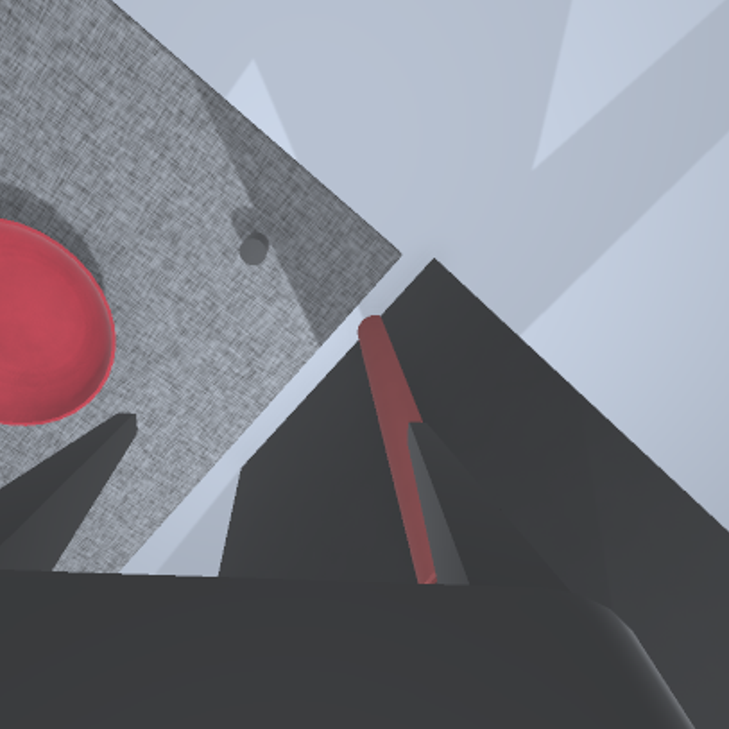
the cylinder at 255,248 z-depth: 40.1 cm
camera range to the bowl at 0,321: 43.0 cm
the surface at 328,552 depth value: 82.5 cm
viewer distance to the surface at 694,446: 159.3 cm
depth of the surface at 101,172: 39.4 cm
range the surface at 694,446 to the cylinder at 255,248: 161.8 cm
